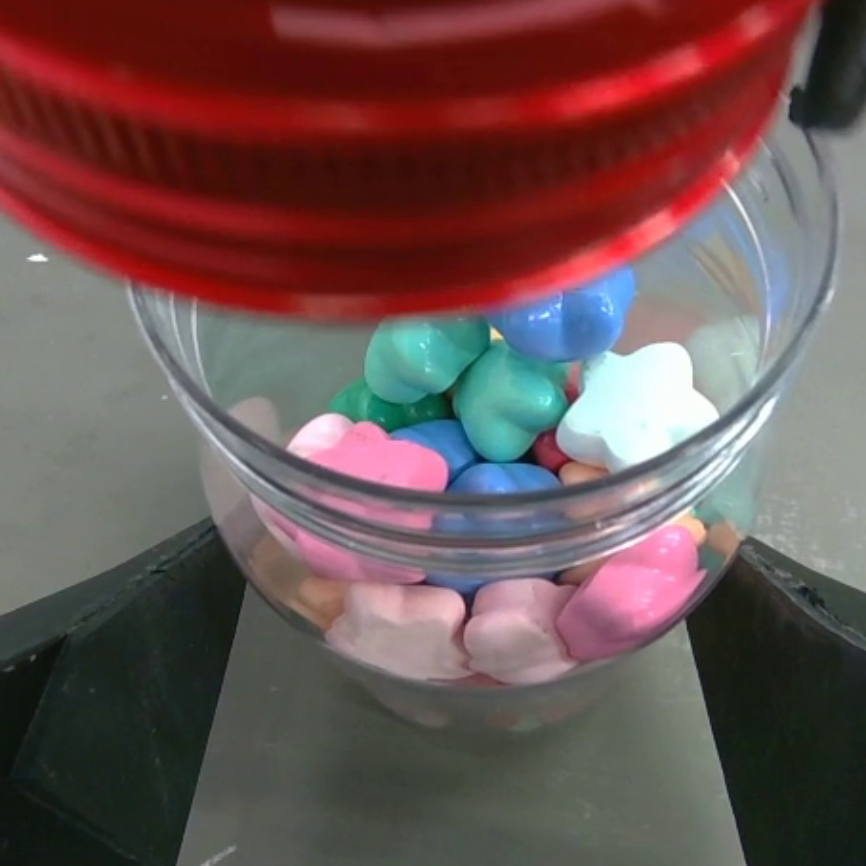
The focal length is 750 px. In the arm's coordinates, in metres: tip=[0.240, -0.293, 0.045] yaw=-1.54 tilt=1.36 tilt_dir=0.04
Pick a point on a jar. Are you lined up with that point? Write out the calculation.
Jar: pixel (597, 561)
Spot straight below the gripper: (456, 530)
Gap right in the image ≈ 0.023 m
Gap up in the image ≈ -0.020 m
Image right, in the arm's axes = (cos(yaw), sin(yaw)) = (cos(-1.54), sin(-1.54)) = (0.031, -1.000)
Image up, in the arm's axes = (-sin(yaw), cos(yaw)) = (1.000, 0.031)
Move = gap right · image right + gap up · image up = 0.023 · (0.031, -1.000) + (-0.020) · (1.000, 0.031) = (-0.019, -0.024) m
Target = tip + move = (0.240, -0.293) + (-0.019, -0.024) = (0.221, -0.317) m
Distance to move = √((-0.019)² + (-0.024)²) = 0.031 m
Lined up (within 0.02 m)? 0.031 ≥ 0.02, so no
